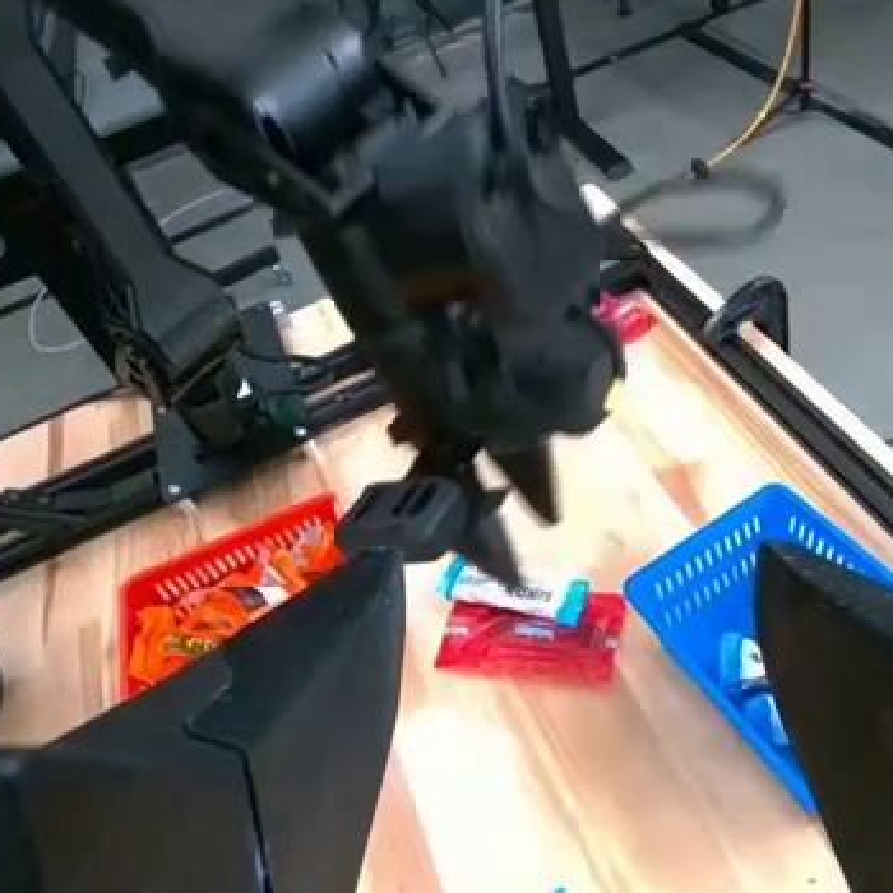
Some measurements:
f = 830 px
Input: How far would the fingers have to move in a straight line to touch the blue basket at pixel column 687, row 590?
A) 0.81m
B) 0.09m
C) 0.39m
D) 0.18m
Output: C
